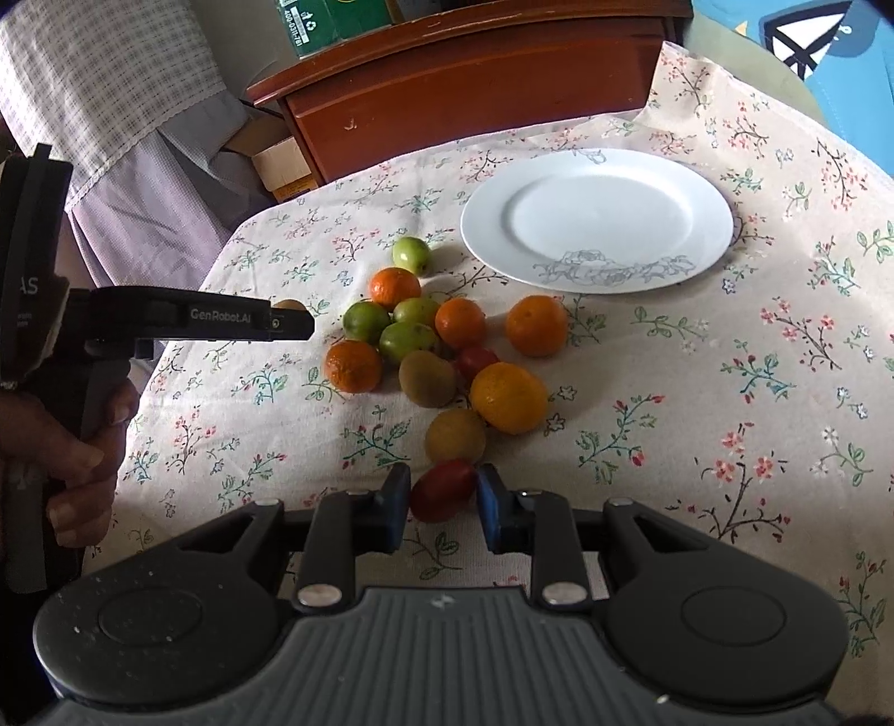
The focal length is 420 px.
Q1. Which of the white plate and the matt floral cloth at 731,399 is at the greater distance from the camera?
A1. the white plate

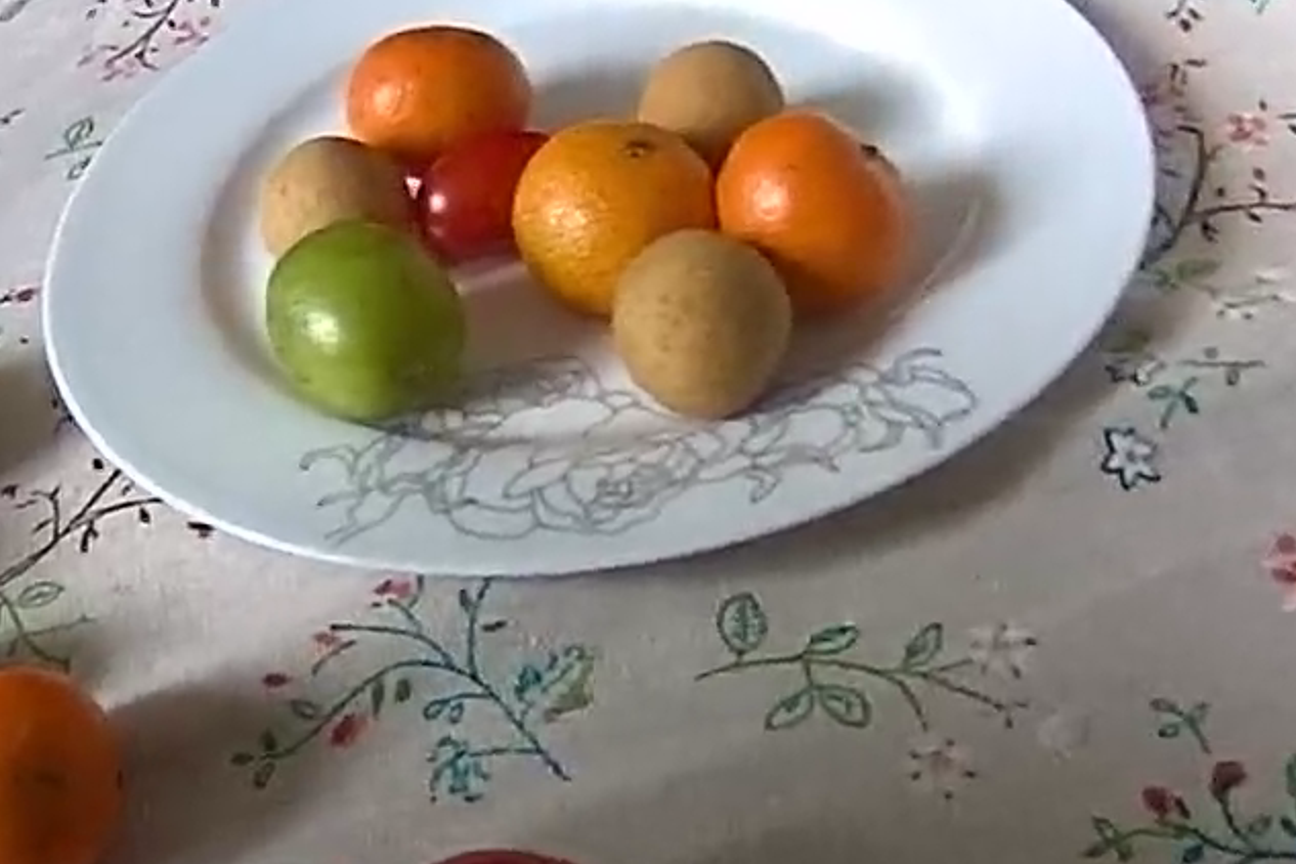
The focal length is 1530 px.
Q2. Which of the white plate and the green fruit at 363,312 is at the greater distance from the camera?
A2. the white plate

